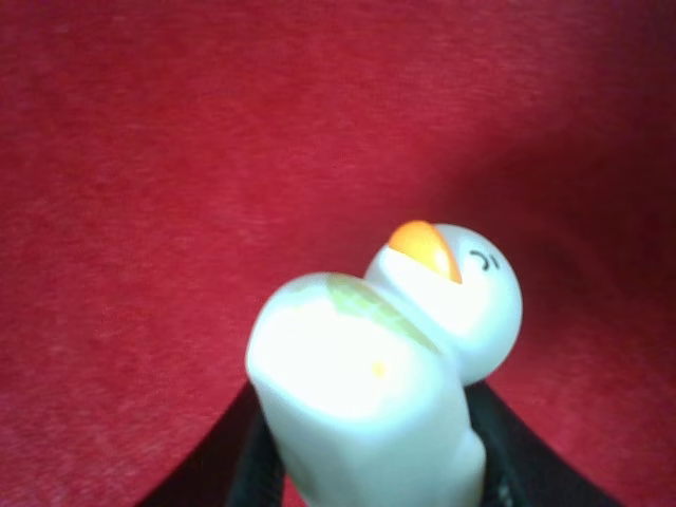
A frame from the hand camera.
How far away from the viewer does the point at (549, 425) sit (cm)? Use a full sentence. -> The estimated depth of the point at (549, 425) from the camera is 22.8 cm.
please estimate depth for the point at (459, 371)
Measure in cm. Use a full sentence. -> The distance from the camera to the point at (459, 371) comes out to 10.1 cm.
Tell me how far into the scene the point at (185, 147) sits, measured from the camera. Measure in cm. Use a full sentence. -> The camera depth at the point at (185, 147) is 20.5 cm.
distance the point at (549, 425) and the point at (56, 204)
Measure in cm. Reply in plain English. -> Straight-line distance, the point at (549, 425) to the point at (56, 204): 18.2 cm.
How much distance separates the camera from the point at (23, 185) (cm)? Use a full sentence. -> Looking through the camera, the point at (23, 185) is about 20.3 cm away.
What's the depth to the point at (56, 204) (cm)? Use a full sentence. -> The range from the camera to the point at (56, 204) is 20.4 cm.
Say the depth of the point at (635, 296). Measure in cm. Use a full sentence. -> The point at (635, 296) appears at a camera distance of 22.2 cm.
